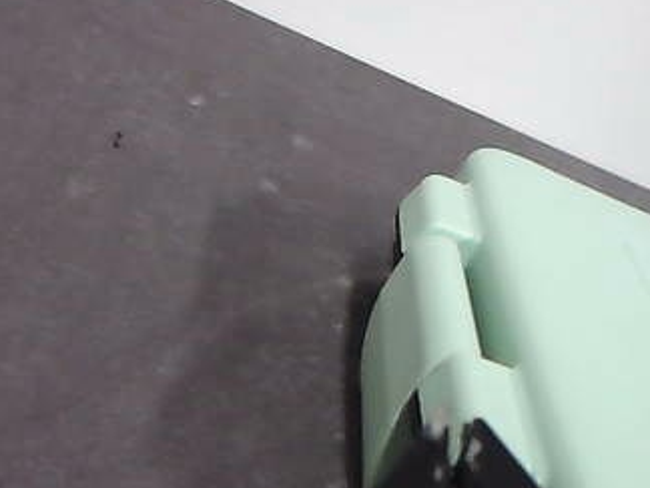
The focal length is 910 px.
| the spot at pixel x=131, y=484 or the spot at pixel x=193, y=73 farther away | The spot at pixel x=193, y=73 |
| the spot at pixel x=313, y=478 range from camera | 32.4cm |
| distance from camera to the spot at pixel x=422, y=163 | 60.5cm |
| range to the spot at pixel x=303, y=133 | 56.5cm |
| straight-line distance the spot at pixel x=422, y=163 to the spot at pixel x=131, y=484 | 35.9cm |
| lens-to-spot at pixel x=245, y=197 distance | 46.8cm |
